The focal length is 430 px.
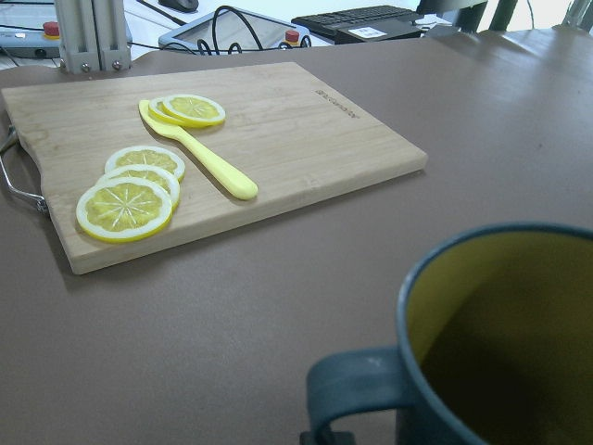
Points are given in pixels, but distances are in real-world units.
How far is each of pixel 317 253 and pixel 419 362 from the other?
6.31 inches

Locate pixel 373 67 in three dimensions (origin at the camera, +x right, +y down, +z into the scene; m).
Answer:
(0.115, -0.236, 0.643)

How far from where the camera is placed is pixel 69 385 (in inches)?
8.44

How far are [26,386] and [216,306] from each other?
10.4 cm

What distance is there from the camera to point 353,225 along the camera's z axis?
1.144 feet

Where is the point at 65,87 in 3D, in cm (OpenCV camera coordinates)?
(-22.1, -13.1, 41.0)

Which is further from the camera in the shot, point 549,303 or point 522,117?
point 522,117

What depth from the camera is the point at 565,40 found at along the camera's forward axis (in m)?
1.00

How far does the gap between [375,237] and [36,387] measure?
24.1cm

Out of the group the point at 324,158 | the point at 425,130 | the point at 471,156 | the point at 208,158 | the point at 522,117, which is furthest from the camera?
the point at 522,117

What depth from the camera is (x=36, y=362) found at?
0.22 metres

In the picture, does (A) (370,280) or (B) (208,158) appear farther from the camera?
(B) (208,158)

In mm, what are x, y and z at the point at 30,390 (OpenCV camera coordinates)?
(-130, 81, 209)

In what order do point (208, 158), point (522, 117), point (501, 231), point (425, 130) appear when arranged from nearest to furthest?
point (501, 231), point (208, 158), point (425, 130), point (522, 117)

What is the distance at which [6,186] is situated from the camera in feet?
1.04

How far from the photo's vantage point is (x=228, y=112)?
0.42m

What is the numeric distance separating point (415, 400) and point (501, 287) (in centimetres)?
6.3

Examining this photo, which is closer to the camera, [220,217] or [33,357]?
[33,357]

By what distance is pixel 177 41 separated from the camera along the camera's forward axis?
801 millimetres

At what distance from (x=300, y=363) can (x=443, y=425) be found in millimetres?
156

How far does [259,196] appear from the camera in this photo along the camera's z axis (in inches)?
12.98

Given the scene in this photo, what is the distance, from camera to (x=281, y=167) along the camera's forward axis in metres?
0.37
